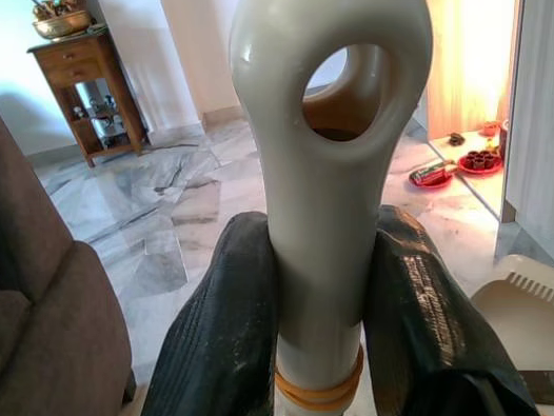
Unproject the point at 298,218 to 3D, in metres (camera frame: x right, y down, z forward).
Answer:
(0.004, 0.002, 0.072)

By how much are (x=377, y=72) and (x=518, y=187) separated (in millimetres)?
1308

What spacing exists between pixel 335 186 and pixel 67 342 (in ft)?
2.853

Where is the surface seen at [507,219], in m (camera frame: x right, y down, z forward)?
(0.709, 0.036, 1.307)

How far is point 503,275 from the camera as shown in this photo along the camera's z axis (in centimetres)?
48.8

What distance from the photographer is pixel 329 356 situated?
0.095 metres

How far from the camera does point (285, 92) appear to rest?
61 millimetres

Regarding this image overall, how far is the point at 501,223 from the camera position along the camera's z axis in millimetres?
1319

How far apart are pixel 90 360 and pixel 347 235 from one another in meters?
0.897

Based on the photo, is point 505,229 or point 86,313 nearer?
point 86,313

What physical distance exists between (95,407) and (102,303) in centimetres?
19.8

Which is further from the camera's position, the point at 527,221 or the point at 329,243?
the point at 527,221

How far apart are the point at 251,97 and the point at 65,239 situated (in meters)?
0.914

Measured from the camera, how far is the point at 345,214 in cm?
7.0

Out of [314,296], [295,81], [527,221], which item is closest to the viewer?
[295,81]

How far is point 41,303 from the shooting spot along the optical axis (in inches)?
31.11

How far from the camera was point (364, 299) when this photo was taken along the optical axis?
0.283ft

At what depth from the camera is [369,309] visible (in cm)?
8.2

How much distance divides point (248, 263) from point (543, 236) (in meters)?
1.274

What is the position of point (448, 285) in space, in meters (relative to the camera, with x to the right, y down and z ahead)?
(0.028, 0.013, 0.069)

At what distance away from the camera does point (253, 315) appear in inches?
2.52

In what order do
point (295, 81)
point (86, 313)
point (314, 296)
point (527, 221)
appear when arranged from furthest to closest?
point (527, 221)
point (86, 313)
point (314, 296)
point (295, 81)

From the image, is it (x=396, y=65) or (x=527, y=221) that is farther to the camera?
(x=527, y=221)
